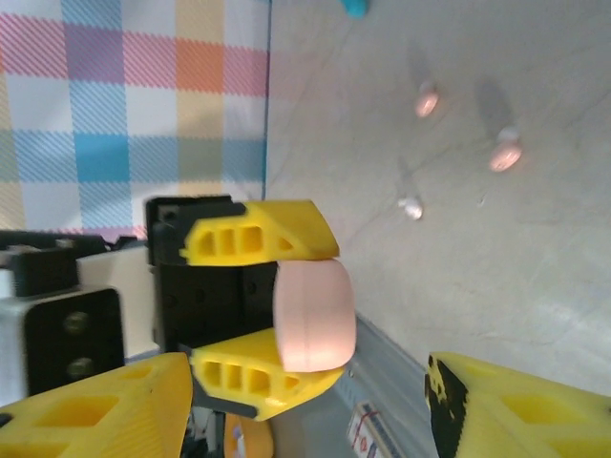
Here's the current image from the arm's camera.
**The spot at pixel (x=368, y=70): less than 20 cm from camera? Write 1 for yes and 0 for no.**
0

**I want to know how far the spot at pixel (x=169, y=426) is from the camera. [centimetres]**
8.0 cm

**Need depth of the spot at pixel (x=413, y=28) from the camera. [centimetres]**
33.6 cm

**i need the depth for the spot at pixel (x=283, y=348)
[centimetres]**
12.3 cm

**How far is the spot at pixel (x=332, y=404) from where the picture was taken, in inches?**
20.6 in

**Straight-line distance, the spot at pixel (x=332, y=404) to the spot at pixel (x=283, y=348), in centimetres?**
45.2 cm

